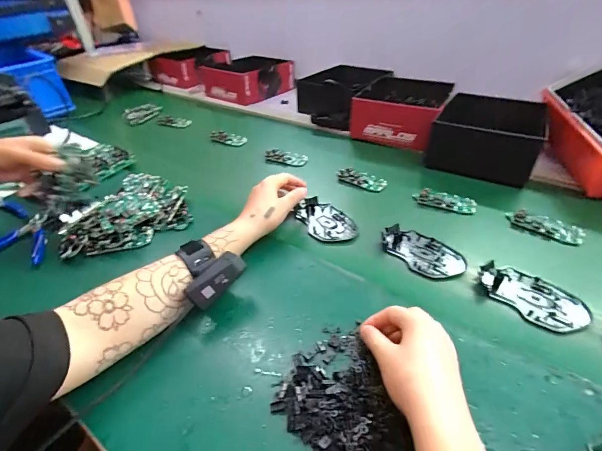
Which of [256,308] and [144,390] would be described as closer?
[144,390]

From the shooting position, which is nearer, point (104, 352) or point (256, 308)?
point (104, 352)

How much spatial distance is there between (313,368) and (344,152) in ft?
1.66

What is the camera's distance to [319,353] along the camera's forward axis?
1.120 ft

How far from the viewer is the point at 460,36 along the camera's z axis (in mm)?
1110

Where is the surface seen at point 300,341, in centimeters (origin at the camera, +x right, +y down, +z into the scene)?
(-0.1, 12.6, 35.5)

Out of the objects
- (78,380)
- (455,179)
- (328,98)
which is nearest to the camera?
(78,380)

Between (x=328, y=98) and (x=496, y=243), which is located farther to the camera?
(x=328, y=98)

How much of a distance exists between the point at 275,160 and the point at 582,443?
60.7 cm

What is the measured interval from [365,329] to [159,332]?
8.80 inches

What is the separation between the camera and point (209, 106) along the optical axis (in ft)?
3.35

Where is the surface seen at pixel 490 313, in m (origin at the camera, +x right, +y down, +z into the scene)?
(0.222, 0.104, 0.381)

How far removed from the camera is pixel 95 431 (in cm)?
29.7

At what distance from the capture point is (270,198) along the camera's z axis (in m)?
0.47

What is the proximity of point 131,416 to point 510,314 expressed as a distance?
0.42 meters

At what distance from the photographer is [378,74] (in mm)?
897

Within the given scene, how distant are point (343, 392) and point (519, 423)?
0.506 feet

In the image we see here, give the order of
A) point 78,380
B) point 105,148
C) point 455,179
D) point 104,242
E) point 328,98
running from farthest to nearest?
point 328,98, point 105,148, point 455,179, point 104,242, point 78,380

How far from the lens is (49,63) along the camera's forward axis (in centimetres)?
88.2

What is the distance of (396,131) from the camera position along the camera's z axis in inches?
27.99

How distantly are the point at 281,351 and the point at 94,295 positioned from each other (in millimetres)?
200

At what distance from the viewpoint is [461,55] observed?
1240mm

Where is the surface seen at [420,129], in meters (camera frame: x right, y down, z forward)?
(0.252, -0.203, 0.686)
